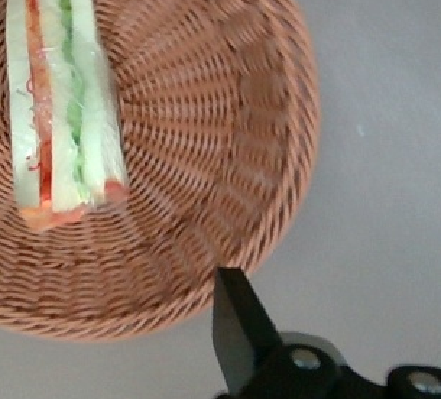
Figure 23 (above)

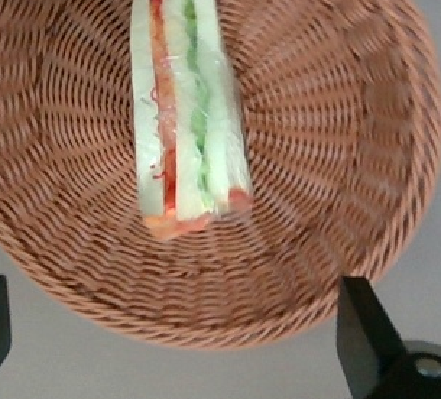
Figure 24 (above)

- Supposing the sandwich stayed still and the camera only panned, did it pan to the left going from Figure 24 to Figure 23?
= no
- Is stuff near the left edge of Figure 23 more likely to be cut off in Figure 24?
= no
